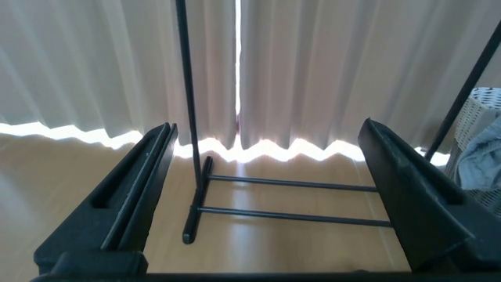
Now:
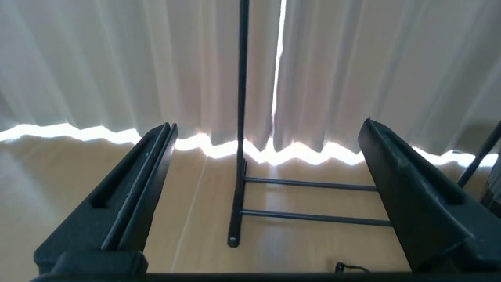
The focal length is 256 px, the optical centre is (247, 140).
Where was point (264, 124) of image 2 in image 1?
[229, 123]
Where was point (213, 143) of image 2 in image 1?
[181, 143]
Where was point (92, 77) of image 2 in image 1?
[58, 76]
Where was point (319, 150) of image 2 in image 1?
[287, 147]
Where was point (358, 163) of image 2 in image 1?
[326, 158]
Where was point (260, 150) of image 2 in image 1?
[227, 148]
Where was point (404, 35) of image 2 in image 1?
[359, 32]
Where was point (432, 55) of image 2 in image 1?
[389, 52]
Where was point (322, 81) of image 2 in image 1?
[283, 78]
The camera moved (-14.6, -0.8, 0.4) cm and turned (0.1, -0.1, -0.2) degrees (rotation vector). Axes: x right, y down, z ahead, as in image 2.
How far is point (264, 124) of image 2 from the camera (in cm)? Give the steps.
In image 1: (229, 123)
Lens distortion: small
With the camera's turn undone = (229, 123) rotated by (-0.1, 0.1, 0.2) degrees = (230, 123)
Shift in x = 230 − 264 = -34 px
Pixels from centre = 230 − 247 = -17 px
Depth = (focal length × move right − pixels from centre × move ahead) / shift = (256 × (-14.6) − (-17) × 0.4) / (-34) = (-3737.6 − (-6.8)) / (-34) = -3730.8 / (-34) = 109.7 cm
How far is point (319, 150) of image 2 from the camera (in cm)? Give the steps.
In image 1: (287, 147)
Lens distortion: small
With the camera's turn undone = (287, 147) rotated by (-0.1, 0.1, 0.2) degrees = (287, 148)
Shift in x = 287 − 319 = -32 px
Pixels from centre = 287 − 247 = 40 px
Depth = (focal length × move right − pixels from centre × move ahead) / shift = (256 × (-14.6) − 40 × 0.4) / (-32) = (-3737.6 − 16) / (-32) = -3753.6 / (-32) = 117.3 cm
